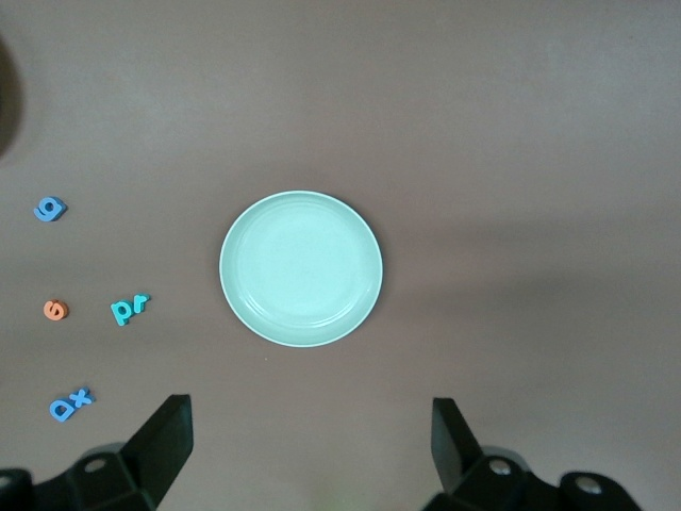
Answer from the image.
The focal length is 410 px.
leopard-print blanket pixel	no leopard-print blanket visible
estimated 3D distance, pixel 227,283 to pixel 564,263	0.428 m
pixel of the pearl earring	pearl earring not found
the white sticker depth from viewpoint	not found
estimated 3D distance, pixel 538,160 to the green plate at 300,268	0.320 m
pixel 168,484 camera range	0.127 m
